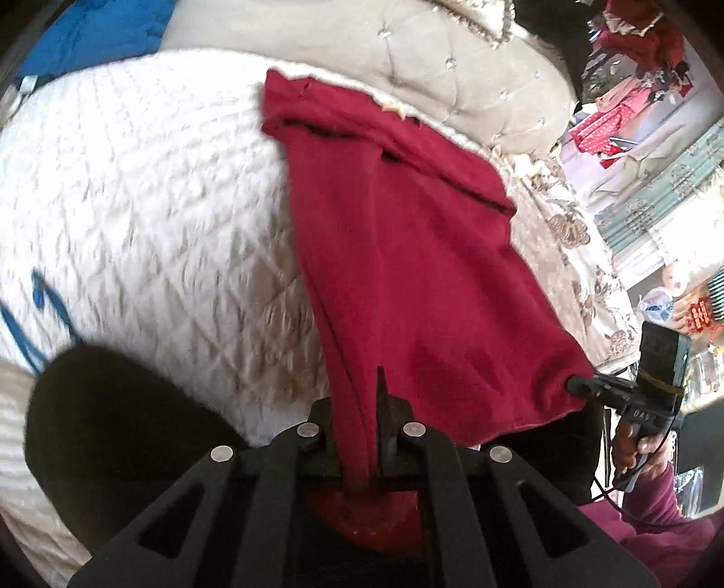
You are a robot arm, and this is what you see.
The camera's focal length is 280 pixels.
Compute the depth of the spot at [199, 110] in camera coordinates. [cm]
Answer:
22.7 centimeters
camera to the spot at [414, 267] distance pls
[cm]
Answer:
22.4 centimeters
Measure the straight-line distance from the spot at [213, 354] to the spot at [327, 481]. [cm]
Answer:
12.4 centimeters
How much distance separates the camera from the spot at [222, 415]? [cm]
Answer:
14.4 centimeters
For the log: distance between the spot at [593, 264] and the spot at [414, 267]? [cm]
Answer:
67.1 centimeters
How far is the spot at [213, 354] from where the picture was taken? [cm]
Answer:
15.5 centimeters
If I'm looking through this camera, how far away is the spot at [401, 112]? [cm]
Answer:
40.3 centimeters
